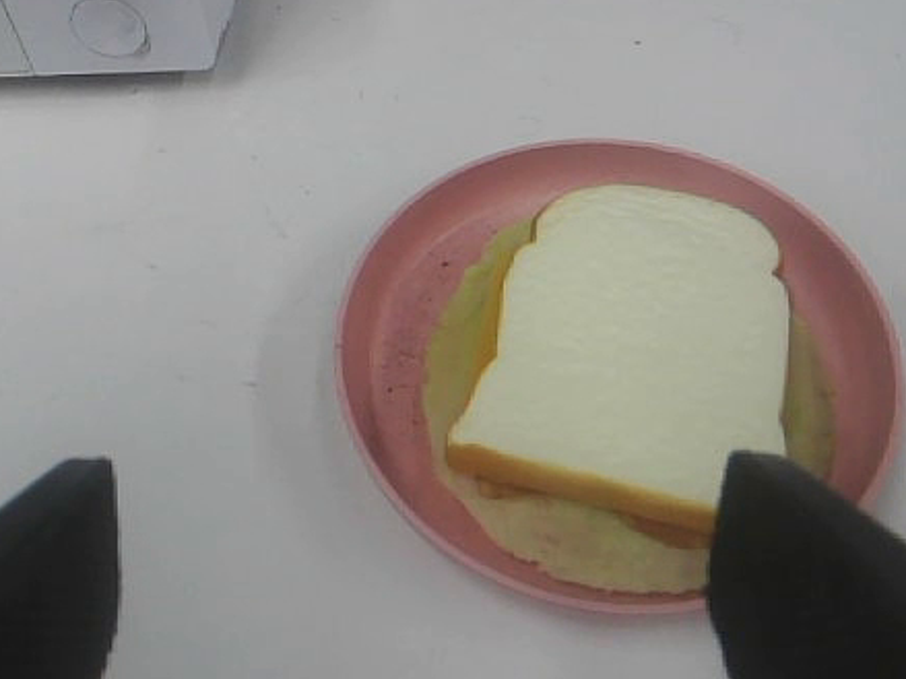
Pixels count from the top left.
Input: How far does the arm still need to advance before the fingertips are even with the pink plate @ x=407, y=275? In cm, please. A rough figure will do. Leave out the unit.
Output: 30
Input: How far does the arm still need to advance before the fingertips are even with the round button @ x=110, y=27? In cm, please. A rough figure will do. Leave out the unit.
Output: 41
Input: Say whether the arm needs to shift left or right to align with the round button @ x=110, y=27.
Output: left
